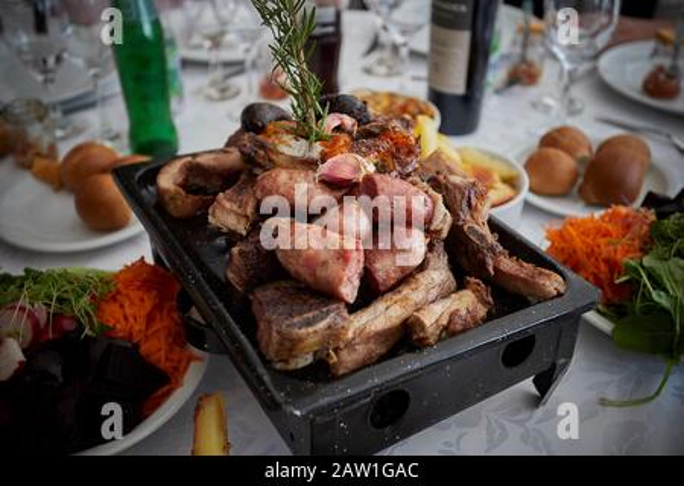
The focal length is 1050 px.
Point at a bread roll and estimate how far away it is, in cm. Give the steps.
Position in the image: (613, 178)
Endpoints: (579, 195), (643, 164)
Size in the image = √((643 − 579)² + (195 − 164)²) = 71 px
Actual size ≈ 8.0 cm
Depth = focal length × actual size / size in the image = 1050 × 8.0 / 71 = 118.3 cm
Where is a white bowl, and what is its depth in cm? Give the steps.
Position in the image: (522, 189)
Endpoints: (500, 154), (517, 225)
Size in the image = √((517 − 500)² + (225 − 154)²) = 73 px
Actual size ≈ 7.9 cm
Depth = focal length × actual size / size in the image = 1050 × 7.9 / 73 = 113.6 cm
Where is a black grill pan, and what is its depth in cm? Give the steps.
Position in the image: (383, 381)
Endpoints: (155, 254), (552, 386)
Size in the image = √((552 − 155)² + (386 − 254)²) = 418 px
Actual size ≈ 33.5 cm
Depth = focal length × actual size / size in the image = 1050 × 33.5 / 418 = 84.2 cm
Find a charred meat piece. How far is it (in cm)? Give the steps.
Position in the image: (391, 315)
Endpoints: (332, 371), (447, 260)
Size in the image = √((447 − 332)² + (371 − 260)²) = 160 px
Actual size ≈ 12.3 cm
Depth = focal length × actual size / size in the image = 1050 × 12.3 / 160 = 80.7 cm
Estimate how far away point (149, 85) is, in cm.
129.0
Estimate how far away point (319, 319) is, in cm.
78.5
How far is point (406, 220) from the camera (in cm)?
84.3
